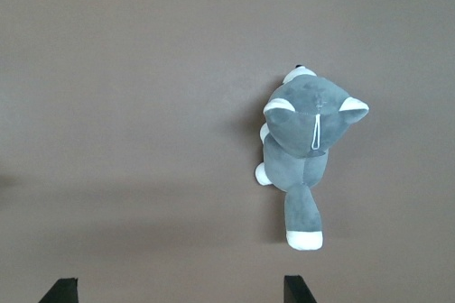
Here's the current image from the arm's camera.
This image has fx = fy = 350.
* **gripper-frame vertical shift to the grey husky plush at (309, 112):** 8.1 centimetres up.
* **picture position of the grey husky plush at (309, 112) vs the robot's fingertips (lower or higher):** Higher.
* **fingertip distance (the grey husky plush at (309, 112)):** 35.1 centimetres.
